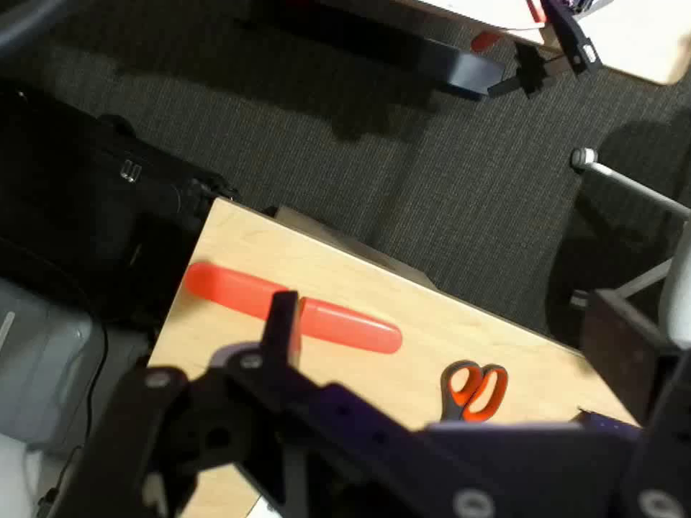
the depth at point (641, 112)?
I'd estimate 1.33 m.

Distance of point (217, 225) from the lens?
I'd estimate 0.55 m.

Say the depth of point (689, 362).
I'd estimate 0.11 m.

